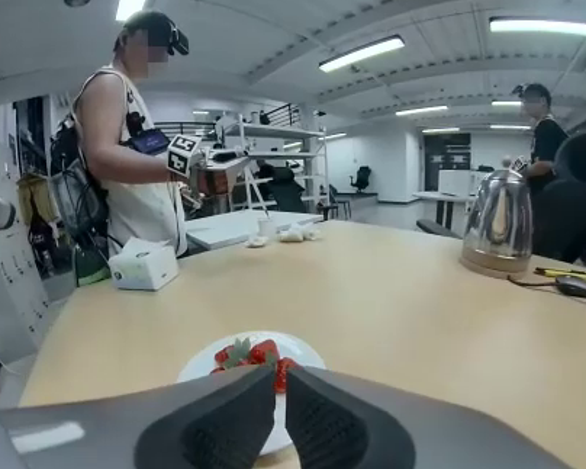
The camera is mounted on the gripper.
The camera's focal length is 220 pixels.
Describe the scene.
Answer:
A gripper is over a light wooden table in a bright indoor workspace, with red fruit on a white dish just ahead of it. A tissue box sits toward the left of the table and a shiny metal kettle toward the right. Two people wearing headgear stand beyond the table, one on each side, with shelving and chairs in the background.
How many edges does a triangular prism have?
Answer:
A triangular prism has nine edges.
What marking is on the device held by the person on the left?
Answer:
Black-and-white square marker patterns
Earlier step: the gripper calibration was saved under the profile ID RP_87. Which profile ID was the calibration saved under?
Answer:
The calibration was saved under profile ID RP_87.
does the spot at <447, 323> sit closer to the lens than the strawberries at <254, 357> does
Answer:
no
Quick one: depth of the spot at <448, 368> (m)?
Answer:
Somewhere near 0.179 meters.
What depth does the camera see the plate at <311, 355> at (m)?
Answer:
The depth is 0.213 meters.
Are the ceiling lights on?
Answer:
Yes, they are on.
